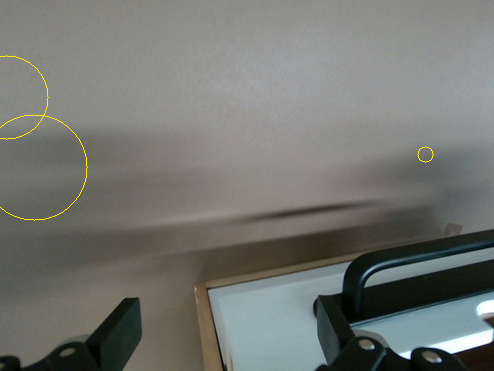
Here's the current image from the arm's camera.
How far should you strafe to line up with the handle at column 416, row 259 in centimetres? Right 11.3 centimetres
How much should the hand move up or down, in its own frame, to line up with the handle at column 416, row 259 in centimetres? Up 1.7 centimetres
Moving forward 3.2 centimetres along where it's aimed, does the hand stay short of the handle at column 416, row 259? No
